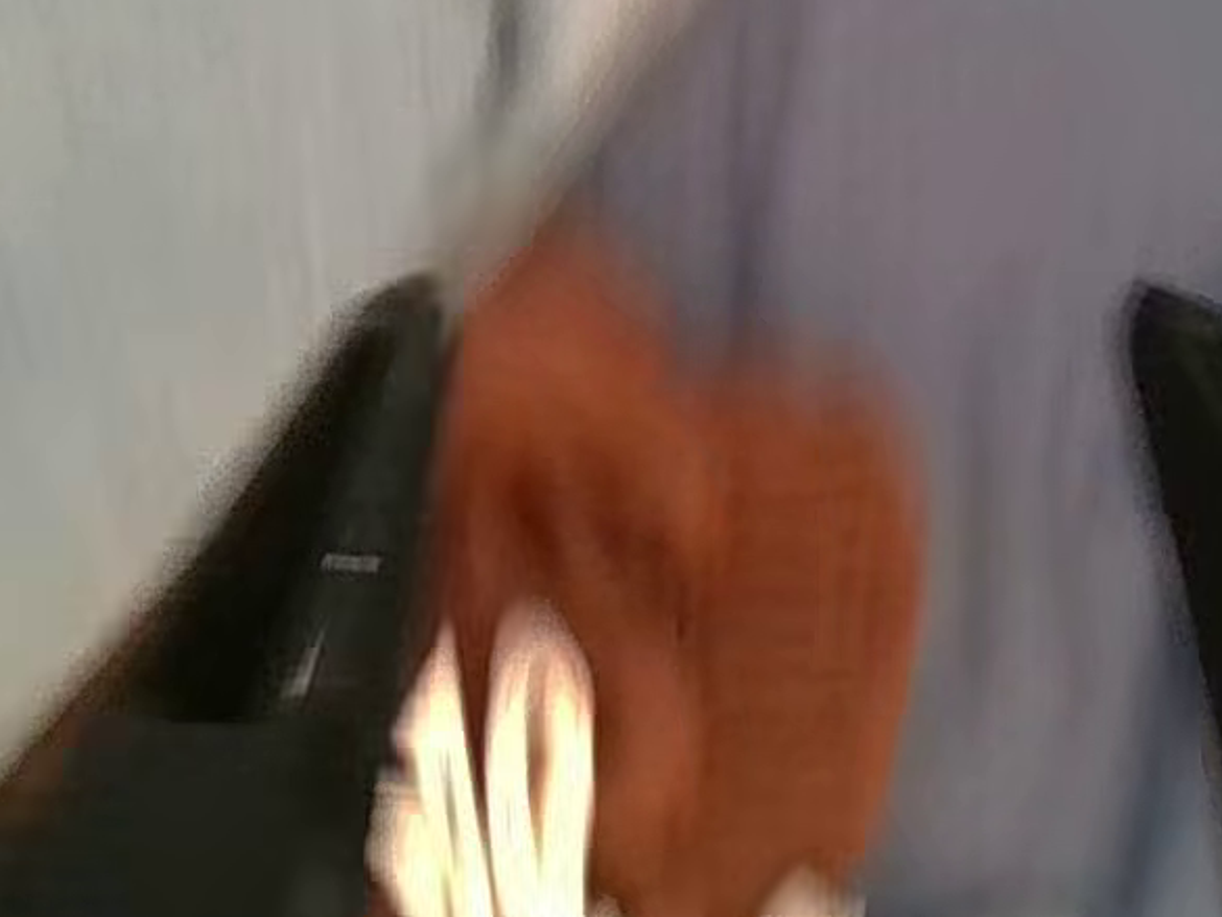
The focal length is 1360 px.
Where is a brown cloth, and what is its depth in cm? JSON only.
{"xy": [669, 500], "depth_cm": 19.3}
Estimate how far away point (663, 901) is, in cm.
20.0
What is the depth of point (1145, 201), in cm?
24.2
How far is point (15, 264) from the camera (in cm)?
18.5
